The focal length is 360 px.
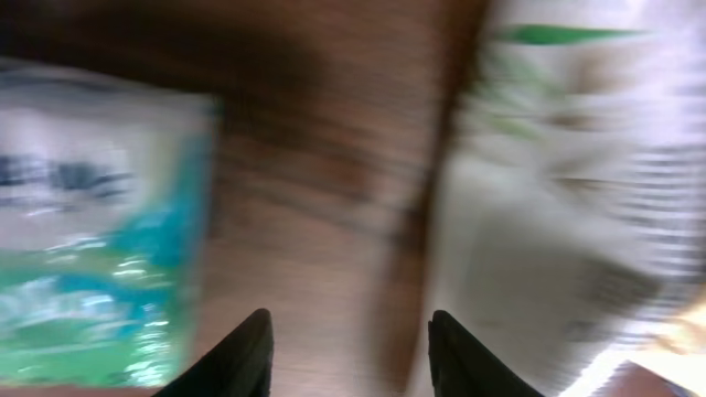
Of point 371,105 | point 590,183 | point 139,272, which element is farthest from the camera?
point 590,183

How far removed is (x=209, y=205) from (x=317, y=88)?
0.146ft

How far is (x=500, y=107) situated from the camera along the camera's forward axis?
101mm

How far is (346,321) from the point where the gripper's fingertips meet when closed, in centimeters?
4.0

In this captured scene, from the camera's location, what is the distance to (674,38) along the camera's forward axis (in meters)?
0.098

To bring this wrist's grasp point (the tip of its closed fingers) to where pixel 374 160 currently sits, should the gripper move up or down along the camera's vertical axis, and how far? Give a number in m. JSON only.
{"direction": "up", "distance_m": 0.045}

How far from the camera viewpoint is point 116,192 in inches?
2.50

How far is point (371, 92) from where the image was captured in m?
0.092

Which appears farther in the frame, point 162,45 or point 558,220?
point 558,220

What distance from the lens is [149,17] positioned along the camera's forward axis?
0.076 metres

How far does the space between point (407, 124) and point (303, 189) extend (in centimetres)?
3.4

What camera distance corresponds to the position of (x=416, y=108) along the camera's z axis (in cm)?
9.7

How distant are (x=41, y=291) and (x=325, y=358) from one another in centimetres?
10.0

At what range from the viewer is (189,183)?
6.9 centimetres

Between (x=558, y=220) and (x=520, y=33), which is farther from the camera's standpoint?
(x=558, y=220)

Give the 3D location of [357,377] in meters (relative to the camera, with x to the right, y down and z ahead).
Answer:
(0.003, 0.076, 0.150)

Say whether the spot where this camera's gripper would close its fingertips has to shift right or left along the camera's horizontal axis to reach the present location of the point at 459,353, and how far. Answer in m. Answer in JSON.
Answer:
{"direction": "right", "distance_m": 0.022}

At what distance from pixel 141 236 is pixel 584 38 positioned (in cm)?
11.7

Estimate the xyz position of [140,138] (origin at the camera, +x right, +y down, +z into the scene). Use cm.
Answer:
(-3.6, -1.0, 6.1)

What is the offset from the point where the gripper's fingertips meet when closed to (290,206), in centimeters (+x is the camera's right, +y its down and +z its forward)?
(-1.7, -3.2, 1.1)

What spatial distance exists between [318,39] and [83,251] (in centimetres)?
6.6

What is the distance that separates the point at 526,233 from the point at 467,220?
0.024 m

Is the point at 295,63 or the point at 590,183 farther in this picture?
the point at 590,183

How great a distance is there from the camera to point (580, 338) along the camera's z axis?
146 millimetres

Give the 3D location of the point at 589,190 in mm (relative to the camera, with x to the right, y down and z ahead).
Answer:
(80, -2, 119)

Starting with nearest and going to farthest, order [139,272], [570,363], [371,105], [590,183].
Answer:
[139,272], [371,105], [590,183], [570,363]

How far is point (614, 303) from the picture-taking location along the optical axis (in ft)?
0.465
